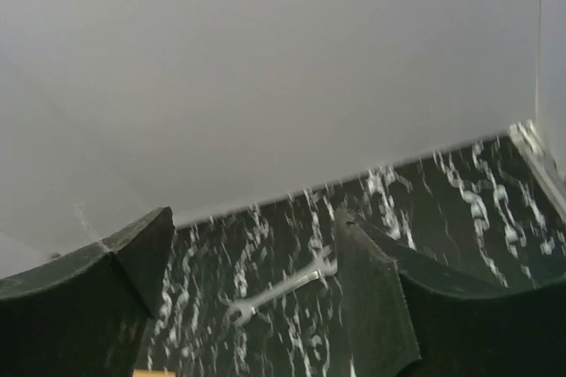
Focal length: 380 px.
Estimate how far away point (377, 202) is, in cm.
70.5
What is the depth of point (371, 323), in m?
0.10
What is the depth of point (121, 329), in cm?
9.7
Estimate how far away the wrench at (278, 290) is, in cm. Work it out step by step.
Real size ~ 18.5 cm
Edges: (240, 314), (328, 261)
Size in pixels = sqrt((328 - 240)**2 + (314 - 261)**2) = 103 px
Distance from the camera = focal length * real size / size in pixels = 380 * 18.5 / 103 = 68.3 cm
